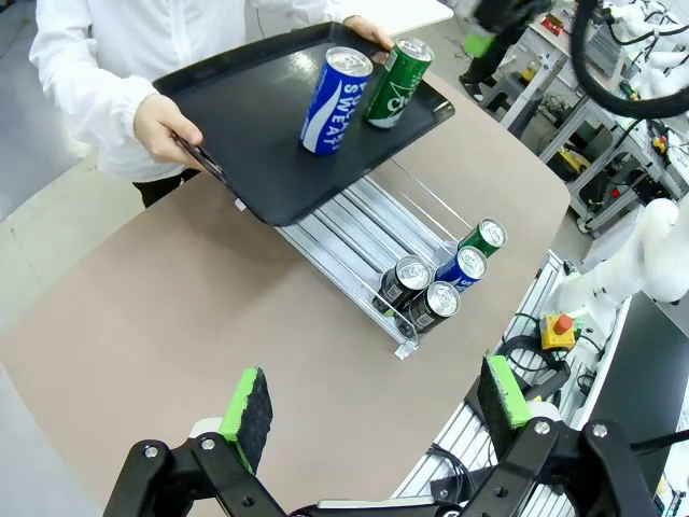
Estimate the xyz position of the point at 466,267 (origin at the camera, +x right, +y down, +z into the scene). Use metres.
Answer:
(0.173, 0.007, 0.533)

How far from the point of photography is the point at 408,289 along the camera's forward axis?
1.690ft

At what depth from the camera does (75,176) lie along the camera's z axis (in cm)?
147.6

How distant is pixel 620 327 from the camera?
33.55 inches

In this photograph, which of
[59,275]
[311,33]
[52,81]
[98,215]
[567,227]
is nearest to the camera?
[52,81]

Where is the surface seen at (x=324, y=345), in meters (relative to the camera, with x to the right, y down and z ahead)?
(-0.029, 0.124, 0.580)

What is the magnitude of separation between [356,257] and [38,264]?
1.422m

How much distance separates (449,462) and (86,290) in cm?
71.7

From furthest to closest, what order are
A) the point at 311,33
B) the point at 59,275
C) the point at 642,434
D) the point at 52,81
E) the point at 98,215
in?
the point at 98,215
the point at 59,275
the point at 642,434
the point at 311,33
the point at 52,81

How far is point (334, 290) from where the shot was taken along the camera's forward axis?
0.622 meters

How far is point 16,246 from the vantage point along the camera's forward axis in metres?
1.259

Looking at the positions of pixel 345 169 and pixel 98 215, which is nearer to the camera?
pixel 345 169

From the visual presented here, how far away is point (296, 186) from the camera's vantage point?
1.572 feet

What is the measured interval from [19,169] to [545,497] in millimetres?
2375

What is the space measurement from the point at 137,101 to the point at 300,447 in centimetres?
50.9

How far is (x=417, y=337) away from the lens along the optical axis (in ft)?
1.946

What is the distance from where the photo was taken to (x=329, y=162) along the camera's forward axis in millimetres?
516

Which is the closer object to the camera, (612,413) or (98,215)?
(612,413)

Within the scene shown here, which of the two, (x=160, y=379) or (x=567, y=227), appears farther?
(x=567, y=227)

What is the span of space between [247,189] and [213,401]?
29.3cm

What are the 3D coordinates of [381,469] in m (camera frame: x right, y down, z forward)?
(0.055, 0.302, 0.517)

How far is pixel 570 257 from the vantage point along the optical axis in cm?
209.0

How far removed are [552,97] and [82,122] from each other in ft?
9.745
